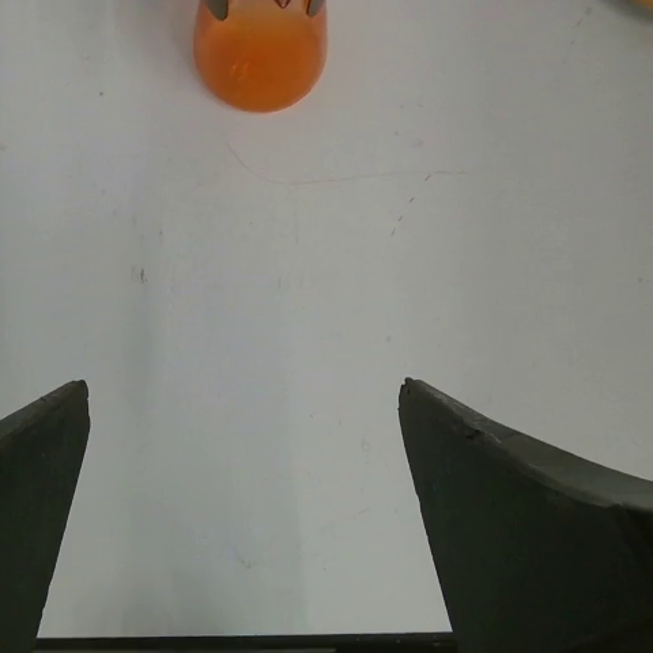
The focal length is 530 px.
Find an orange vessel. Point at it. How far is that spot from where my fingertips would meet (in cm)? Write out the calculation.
Where the fingertips would meet: at (244, 393), depth ~ 14.9 cm
Orange vessel: at (260, 48), depth ~ 31.0 cm
Ahead = object depth - fingertip depth = 31.0 - 14.9 = 16.1 cm
Right of the fingertips ~ 0.7 cm
Down from the fingertips ~ -18.4 cm
Total distance = sqrt(ahead**2 + right**2 + down**2) = sqrt(16.1**2 + 0.7**2 + (-18.4)**2) = 24.5 cm
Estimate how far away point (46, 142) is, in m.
0.358
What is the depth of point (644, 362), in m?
0.360
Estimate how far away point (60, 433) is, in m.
0.126
